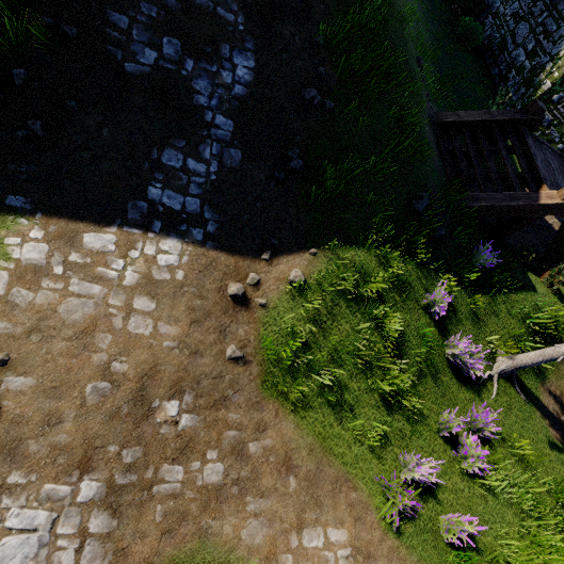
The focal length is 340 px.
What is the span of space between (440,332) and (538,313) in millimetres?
3097

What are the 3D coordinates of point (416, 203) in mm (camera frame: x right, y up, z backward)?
(2859, 1654, -7380)

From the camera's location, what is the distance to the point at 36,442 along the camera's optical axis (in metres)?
3.93

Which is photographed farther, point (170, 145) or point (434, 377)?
point (434, 377)

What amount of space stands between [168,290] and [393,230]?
4.23m

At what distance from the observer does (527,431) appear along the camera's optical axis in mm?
7575

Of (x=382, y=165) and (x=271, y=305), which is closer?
(x=271, y=305)

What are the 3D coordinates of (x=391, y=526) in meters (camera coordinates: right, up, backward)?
(1.65, -3.67, -4.88)

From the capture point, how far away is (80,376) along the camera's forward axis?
4.34 m

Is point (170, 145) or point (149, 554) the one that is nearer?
point (149, 554)

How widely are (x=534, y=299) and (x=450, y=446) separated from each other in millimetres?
4820

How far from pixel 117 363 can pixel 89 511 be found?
5.79 ft

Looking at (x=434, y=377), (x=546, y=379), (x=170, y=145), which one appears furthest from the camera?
(x=546, y=379)

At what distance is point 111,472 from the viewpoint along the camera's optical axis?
413cm

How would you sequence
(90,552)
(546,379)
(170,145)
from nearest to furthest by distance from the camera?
(90,552)
(170,145)
(546,379)

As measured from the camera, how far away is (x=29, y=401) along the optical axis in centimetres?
404

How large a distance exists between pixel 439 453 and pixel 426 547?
1.60 meters

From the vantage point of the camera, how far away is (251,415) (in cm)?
519

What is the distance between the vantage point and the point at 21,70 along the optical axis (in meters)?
5.10

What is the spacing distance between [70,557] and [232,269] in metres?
4.29

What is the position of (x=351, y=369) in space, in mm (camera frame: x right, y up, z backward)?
(1260, -1602, -6100)

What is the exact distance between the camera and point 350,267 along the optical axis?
6479 mm

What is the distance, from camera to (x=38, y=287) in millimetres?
4538
